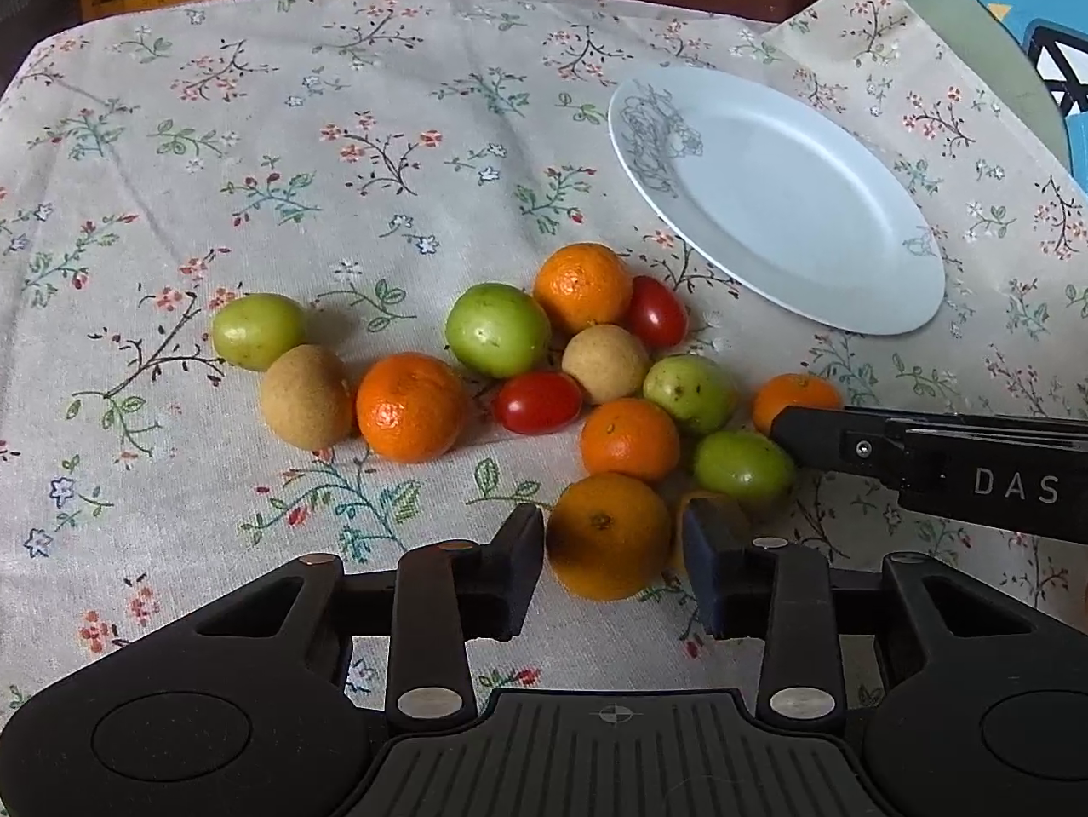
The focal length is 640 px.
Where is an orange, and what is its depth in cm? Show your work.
Location: (410, 396)
Opposite edges: (393, 460), (428, 356)
Span in the image = sqrt((428 - 393)**2 + (460 - 356)**2) = 110 px
Physical span ~ 3.0 cm
Distance from the camera = focal length * physical span / span in the image = 640 * 3.0 / 110 = 17.5 cm
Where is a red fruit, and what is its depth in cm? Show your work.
Location: (533, 400)
Opposite edges: (493, 403), (582, 403)
Span in the image = 582 - 493 = 89 px
Physical span ~ 2.8 cm
Distance from the camera = focal length * physical span / span in the image = 640 * 2.8 / 89 = 20.1 cm
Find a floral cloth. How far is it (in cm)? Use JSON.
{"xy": [377, 151], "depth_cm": 24.8}
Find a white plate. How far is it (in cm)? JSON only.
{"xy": [775, 192], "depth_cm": 32.5}
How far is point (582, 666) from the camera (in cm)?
15.9
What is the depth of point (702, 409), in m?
0.198
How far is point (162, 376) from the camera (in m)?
0.161
